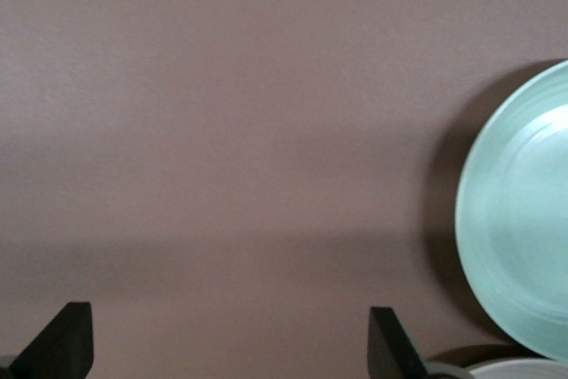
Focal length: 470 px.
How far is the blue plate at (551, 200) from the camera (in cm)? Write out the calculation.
Actual size: about 18.0 cm
Edge pixels: (549, 68), (549, 356)
Apparent size = 356 - 68 = 288 px
Distance from the camera = focal length * actual size / apparent size = 470 * 18.0 / 288 = 29.4 cm
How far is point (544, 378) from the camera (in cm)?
30.3
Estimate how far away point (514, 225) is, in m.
0.30
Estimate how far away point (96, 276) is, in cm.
30.8
